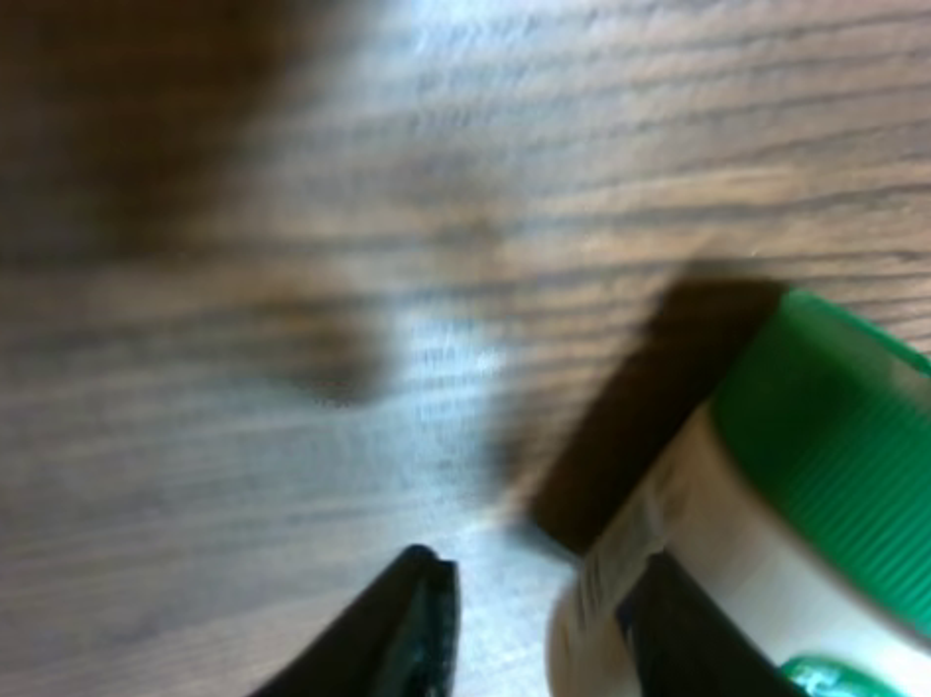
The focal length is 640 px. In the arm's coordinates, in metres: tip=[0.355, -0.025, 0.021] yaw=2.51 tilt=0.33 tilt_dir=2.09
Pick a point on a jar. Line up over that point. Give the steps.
Jar: pixel (924, 560)
Where the gripper would land: (485, 446)
Offset right in the picture ≈ 0.047 m
Offset up in the picture ≈ 0.012 m (measured parallel to the ground, though from here the point appears below the landing spot)
Picture right, in the arm's axes = (cos(yaw), sin(yaw)) = (cos(2.51), sin(2.51)) = (-0.807, 0.590)
Picture up, in the arm's axes = (-sin(yaw), cos(yaw)) = (-0.590, -0.807)
Move = offset right × picture right + offset up × picture up = 0.047 × (-0.807, 0.590) + 0.012 × (-0.590, -0.807) = (-0.045, 0.018) m
New position = tip + move = (0.355, -0.025) + (-0.045, 0.018) = (0.310, -0.007) m
Length of the move = √((-0.045)² + 0.018²) = 0.048 m
Lined up to begin with (within 0.02 m)? 0.048 ≥ 0.02, so no
